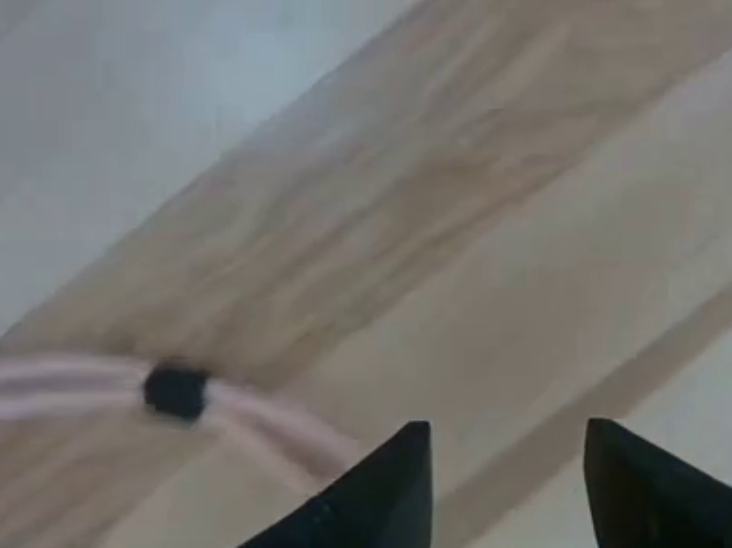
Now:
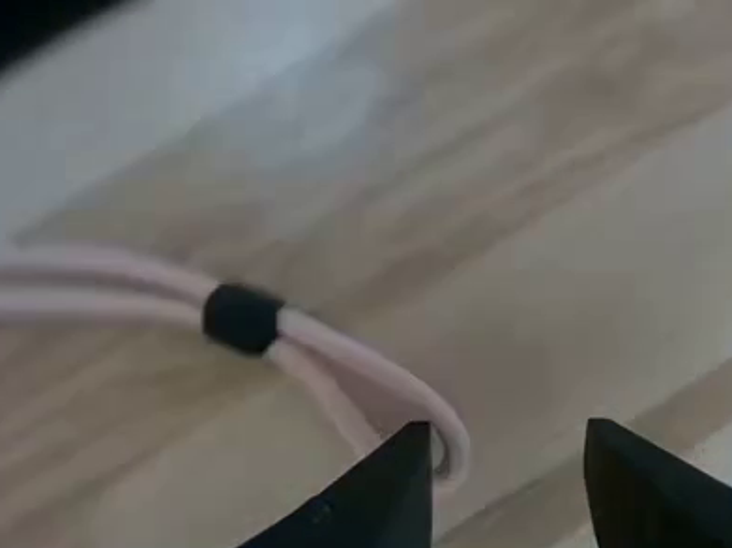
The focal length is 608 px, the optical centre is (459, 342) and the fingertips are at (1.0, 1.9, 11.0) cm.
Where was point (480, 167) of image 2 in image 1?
[361, 247]
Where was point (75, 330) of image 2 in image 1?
[39, 424]
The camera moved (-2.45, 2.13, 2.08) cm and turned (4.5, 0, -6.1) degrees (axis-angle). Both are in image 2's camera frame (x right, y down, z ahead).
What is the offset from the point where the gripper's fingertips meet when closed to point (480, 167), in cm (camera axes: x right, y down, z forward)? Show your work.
Match in image 1: (361, 247)
Lens distortion: small
With the camera's turn undone = (361, 247) rotated by (-4.5, 0, 6.1) degrees = (370, 286)
Shift in y = 286 - 167 = 119 px
Pixels from centre = 286 - 342 = -56 px
Depth = (focal length * move down - pixels from centre * move ahead) / shift = (608 * 2.13 - (-56) * 2.08) / 119 = (1295.04 - (-116.48)) / 119 = 1411.52 / 119 = 11.9 cm
Right of the camera = (x - centre x) * depth / focal length = (480 - 459) * 11.9 / 608 = 0.4 cm
Down from the camera = (y - centre y) * depth / focal length = (167 - 342) * 11.9 / 608 = -3.4 cm
Offset = (right, down, depth) - fingertips = (0.4, -3.4, 11.9) - (1.0, 1.9, 11.0) = (-0.6, -5.3, 0.9) cm
Between the fingers? no
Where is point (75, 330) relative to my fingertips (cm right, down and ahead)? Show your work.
Match in image 1: (39, 424)
Lens distortion: small
With the camera's turn undone = (39, 424) rotated by (-4.5, 0, 6.1) degrees = (25, 427)
Shift in y = 427 - 330 = 97 px
Pixels from centre = 427 - 342 = 85 px
Depth = (focal length * move down - pixels from centre * move ahead) / shift = (608 * 2.13 - 85 * 2.08) / 97 = (1295.04 - 176.8) / 97 = 1118.24 / 97 = 11.5 cm
Right of the camera = (x - centre x) * depth / focal length = (75 - 459) * 11.5 / 608 = -7.3 cm
Down from the camera = (y - centre y) * depth / focal length = (330 - 342) * 11.5 / 608 = -0.2 cm
Offset = (right, down, depth) - fingertips = (-7.3, -0.2, 11.5) - (1.0, 1.9, 11.0) = (-8.3, -2.1, 0.5) cm
Between the fingers? no
